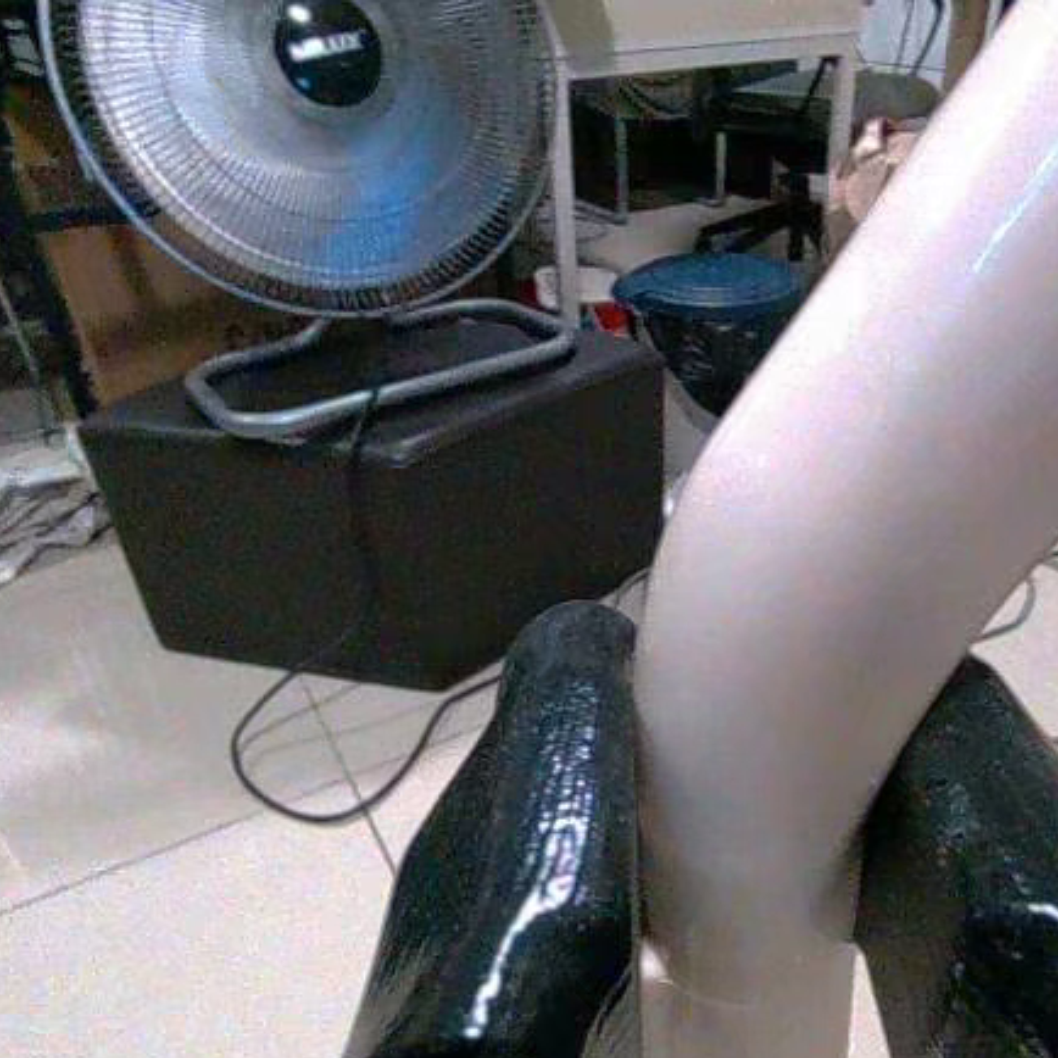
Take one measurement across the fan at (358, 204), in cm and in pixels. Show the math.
Physical span ≈ 35.4 cm
Edge pixels: (134, 223), (542, 190)
Apparent span = √((542 − 134)² + (223 − 190)²) = 409 px
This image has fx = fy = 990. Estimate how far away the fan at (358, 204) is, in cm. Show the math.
Distance = focal length × physical span ÷ apparent span = 990 × 35.4 ÷ 409 = 85.7 cm
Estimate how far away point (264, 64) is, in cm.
81.8
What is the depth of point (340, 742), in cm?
96.2
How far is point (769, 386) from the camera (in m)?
0.065
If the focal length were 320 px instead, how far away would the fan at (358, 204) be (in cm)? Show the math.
Distance = focal length × physical span ÷ apparent span = 320 × 35.4 ÷ 409 = 27.7 cm
